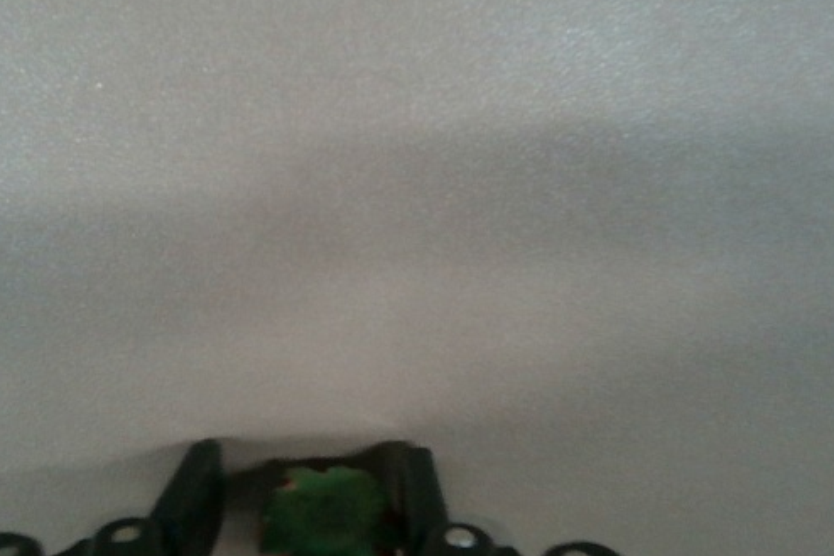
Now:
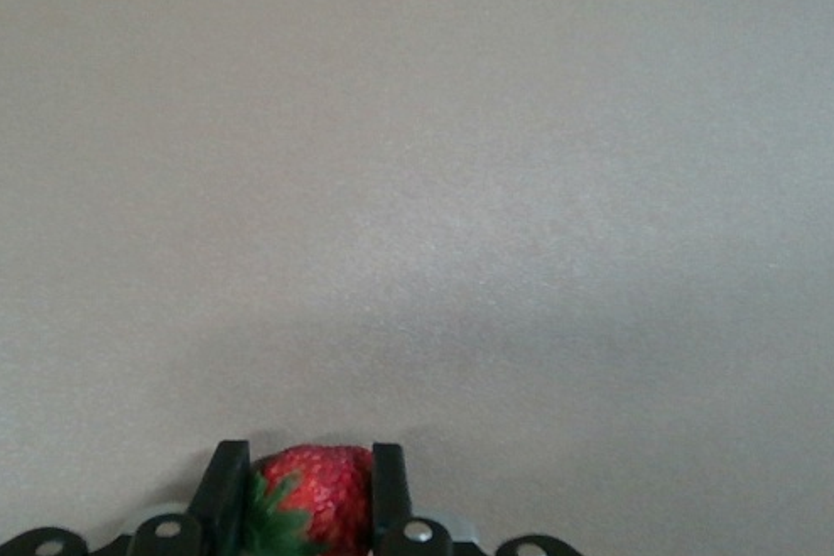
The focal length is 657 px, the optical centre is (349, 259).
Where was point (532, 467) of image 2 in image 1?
[550, 25]
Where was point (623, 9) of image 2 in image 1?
out of view
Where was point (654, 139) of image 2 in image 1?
out of view
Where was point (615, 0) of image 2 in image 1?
out of view
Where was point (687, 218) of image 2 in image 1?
out of view
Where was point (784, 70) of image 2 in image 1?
out of view
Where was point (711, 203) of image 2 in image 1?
out of view
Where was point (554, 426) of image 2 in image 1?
out of view
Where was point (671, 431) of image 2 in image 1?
[749, 34]
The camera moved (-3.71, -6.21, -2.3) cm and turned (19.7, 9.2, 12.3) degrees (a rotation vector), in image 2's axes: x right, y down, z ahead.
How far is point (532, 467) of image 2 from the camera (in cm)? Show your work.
Same point in image 1: (550, 25)
Lens distortion: small
Corrected for the turn = (550, 25) rotated by (-19.7, -9.2, -12.3) degrees = (404, 239)
Disparity in y = 239 − 467 = -228 px
Pixels from centre = 239 − 259 = -20 px
Depth = (focal length × move down − pixels from centre × move ahead) / disparity = (657 × (-6.21) − (-20) × (-2.3)) / (-228) = (-4079.97 − 46) / (-228) = -4125.97 / (-228) = 18.1 cm
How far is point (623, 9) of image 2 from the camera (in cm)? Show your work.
Same point in image 1: out of view, so can't triangulate
Estimated depth ≈ 22.0 cm
